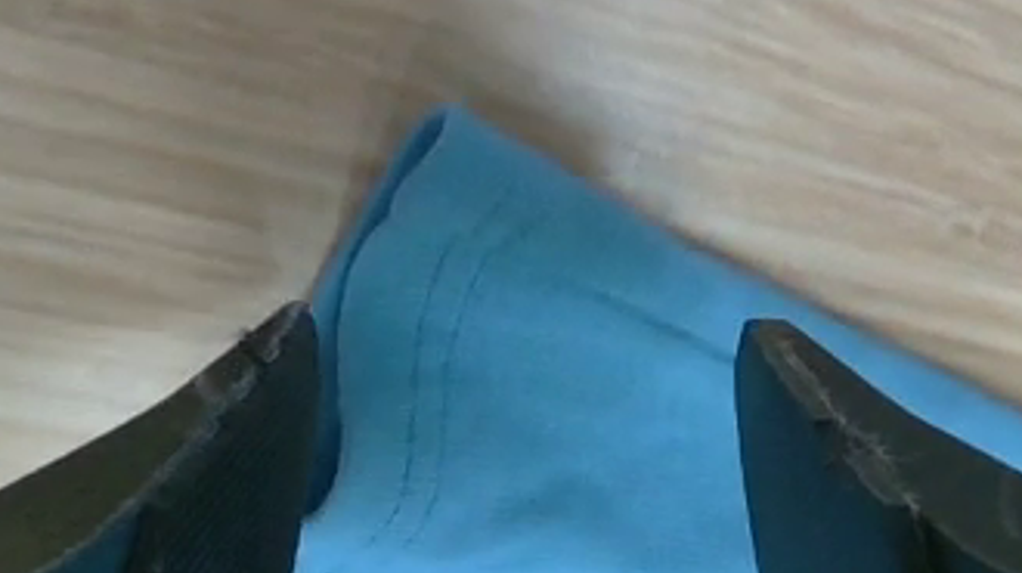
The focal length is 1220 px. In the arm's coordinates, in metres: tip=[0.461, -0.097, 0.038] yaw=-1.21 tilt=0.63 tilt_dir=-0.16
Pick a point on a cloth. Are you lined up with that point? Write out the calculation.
Cloth: at (500, 549)
Spot straight below the gripper: (489, 272)
Offset right in the image ≈ 0.001 m
Offset up in the image ≈ -0.046 m
Image right, in the arm's axes = (cos(yaw), sin(yaw)) = (cos(-1.21), sin(-1.21)) = (0.353, -0.936)
Image up, in the arm's axes = (-sin(yaw), cos(yaw)) = (0.936, 0.353)
Move = offset right × image right + offset up × image up = 0.001 × (0.353, -0.936) + (-0.046) × (0.936, 0.353) = (-0.043, -0.017) m
Target = tip + move = (0.461, -0.097) + (-0.043, -0.017) = (0.418, -0.114) m
Distance to move = √((-0.043)² + (-0.017)²) = 0.046 m
Lined up (within 0.02 m)? 0.046 ≥ 0.02, so no
